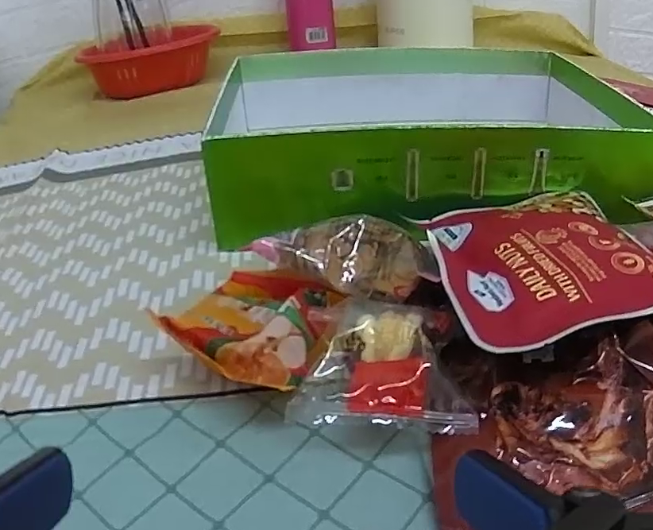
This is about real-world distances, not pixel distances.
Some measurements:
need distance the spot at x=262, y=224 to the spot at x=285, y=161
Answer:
The spot at x=262, y=224 and the spot at x=285, y=161 are 40 mm apart.
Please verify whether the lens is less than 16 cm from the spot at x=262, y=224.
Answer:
No
